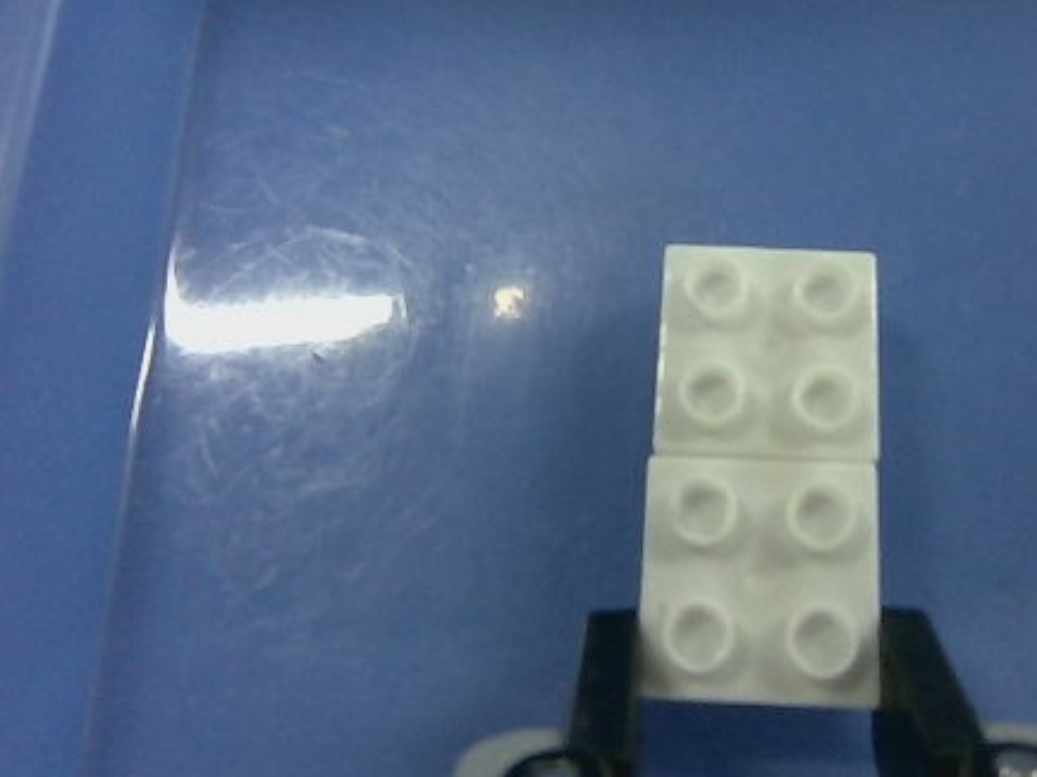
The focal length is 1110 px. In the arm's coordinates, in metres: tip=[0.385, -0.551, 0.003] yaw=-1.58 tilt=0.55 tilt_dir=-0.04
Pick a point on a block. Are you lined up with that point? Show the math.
Block: pixel (768, 328)
Going straight down, the gripper lands at: (755, 680)
Error right in the image ≈ 0.003 m
Error up in the image ≈ 0.046 m
Image right, in the arm's axes = (cos(yaw), sin(yaw)) = (cos(-1.58), sin(-1.58)) = (-0.009, -1.000)
Image up, in the arm's axes = (-sin(yaw), cos(yaw)) = (1.000, -0.009)
Move = error right × image right + error up × image up = 0.003 × (-0.009, -1.000) + 0.046 × (1.000, -0.009) = (0.046, -0.003) m
Goal = tip + move = (0.385, -0.551) + (0.046, -0.003) = (0.431, -0.554) m
Length of the move = √(0.046² + (-0.003)²) = 0.046 m
Lined up (within 0.02 m)? 0.046 ≥ 0.02, so no
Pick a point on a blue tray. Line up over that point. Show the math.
Blue tray: pixel (378, 17)
Going straight down, the gripper lands at: (755, 680)
Error right in the image ≈ -0.065 m
Error up in the image ≈ 0.117 m
Image right, in the arm's axes = (cos(yaw), sin(yaw)) = (cos(-1.58), sin(-1.58)) = (-0.009, -1.000)
Image up, in the arm's axes = (-sin(yaw), cos(yaw)) = (1.000, -0.009)
Move = error right × image right + error up × image up = -0.065 × (-0.009, -1.000) + 0.117 × (1.000, -0.009) = (0.118, 0.064) m
Goal = tip + move = (0.385, -0.551) + (0.118, 0.064) = (0.503, -0.487) m
Length of the move = √(0.118² + 0.064²) = 0.134 m
Lined up already (within 0.02 m)? 0.134 ≥ 0.02, so no
